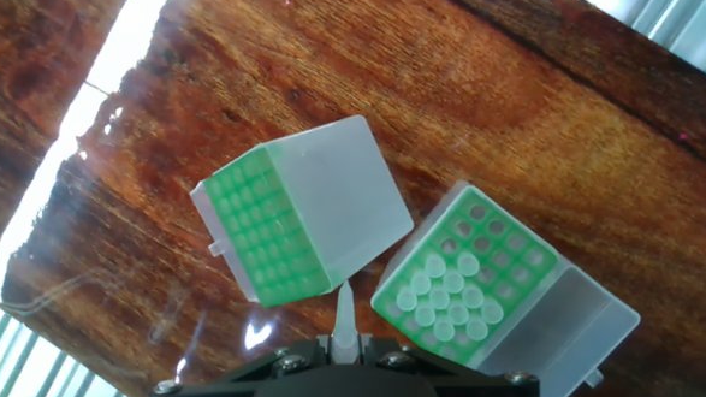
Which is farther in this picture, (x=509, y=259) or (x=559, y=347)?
(x=559, y=347)

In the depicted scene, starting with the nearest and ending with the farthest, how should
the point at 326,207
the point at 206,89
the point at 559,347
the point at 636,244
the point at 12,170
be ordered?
1. the point at 326,207
2. the point at 559,347
3. the point at 636,244
4. the point at 206,89
5. the point at 12,170

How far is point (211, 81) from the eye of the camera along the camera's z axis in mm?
558

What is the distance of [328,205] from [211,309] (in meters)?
0.231

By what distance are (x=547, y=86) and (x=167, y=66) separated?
1.246ft

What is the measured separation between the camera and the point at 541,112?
0.518 m

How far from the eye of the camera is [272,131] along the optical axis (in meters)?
0.556

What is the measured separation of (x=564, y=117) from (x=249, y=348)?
0.399m

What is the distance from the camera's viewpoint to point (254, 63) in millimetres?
550

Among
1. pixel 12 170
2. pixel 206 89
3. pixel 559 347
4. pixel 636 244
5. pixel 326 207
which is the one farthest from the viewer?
pixel 12 170

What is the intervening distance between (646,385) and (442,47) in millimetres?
386

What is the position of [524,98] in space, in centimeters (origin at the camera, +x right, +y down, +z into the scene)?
(16.4, -9.6, 51.8)

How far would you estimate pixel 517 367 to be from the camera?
50.3 centimetres

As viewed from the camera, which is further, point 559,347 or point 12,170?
point 12,170

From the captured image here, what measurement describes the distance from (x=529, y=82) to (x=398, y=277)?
23.7 centimetres

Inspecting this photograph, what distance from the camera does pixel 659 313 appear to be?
0.526m

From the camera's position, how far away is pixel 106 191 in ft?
1.933

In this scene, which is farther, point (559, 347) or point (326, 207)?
point (559, 347)

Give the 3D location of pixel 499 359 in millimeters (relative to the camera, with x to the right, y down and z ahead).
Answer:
(136, 149, 505)

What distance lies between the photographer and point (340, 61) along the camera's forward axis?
0.538 metres

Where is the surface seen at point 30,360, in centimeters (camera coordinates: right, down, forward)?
(-36.9, 18.5, 62.5)

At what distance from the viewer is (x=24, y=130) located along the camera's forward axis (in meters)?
0.594

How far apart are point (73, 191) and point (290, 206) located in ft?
1.027
